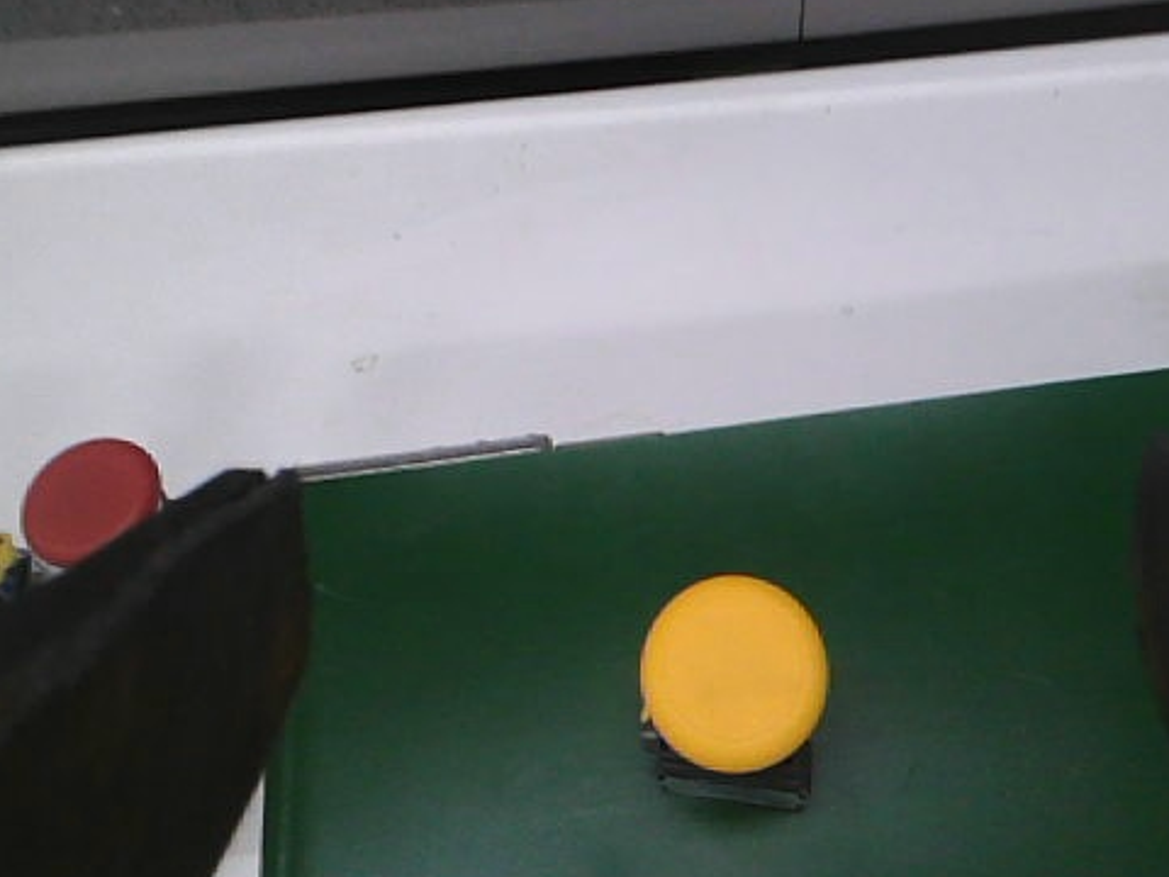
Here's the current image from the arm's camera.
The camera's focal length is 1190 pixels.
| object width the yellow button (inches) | 1.5 |
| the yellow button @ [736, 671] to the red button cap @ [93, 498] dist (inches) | 7.7 |
